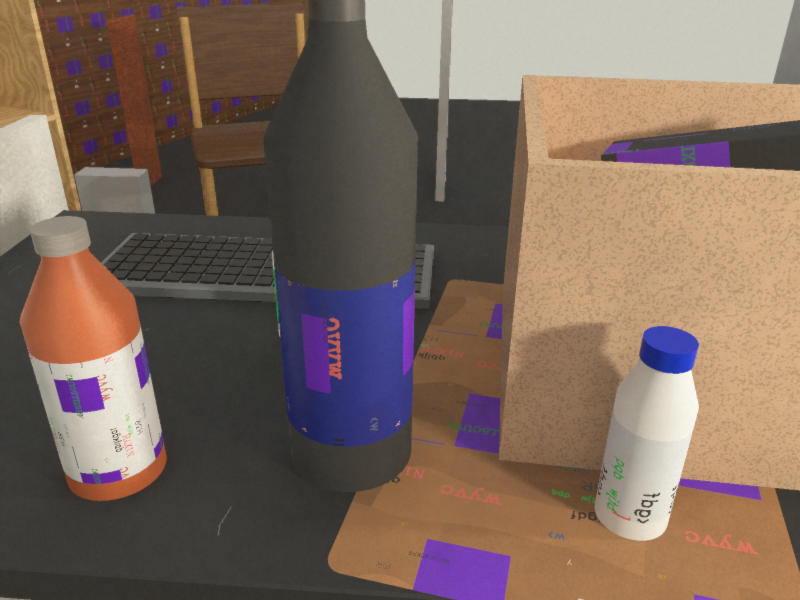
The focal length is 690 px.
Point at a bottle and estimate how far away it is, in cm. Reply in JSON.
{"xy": [344, 255], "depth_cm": 38.6}
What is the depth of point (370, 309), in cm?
40.7
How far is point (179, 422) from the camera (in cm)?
53.5
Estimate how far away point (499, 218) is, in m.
2.931
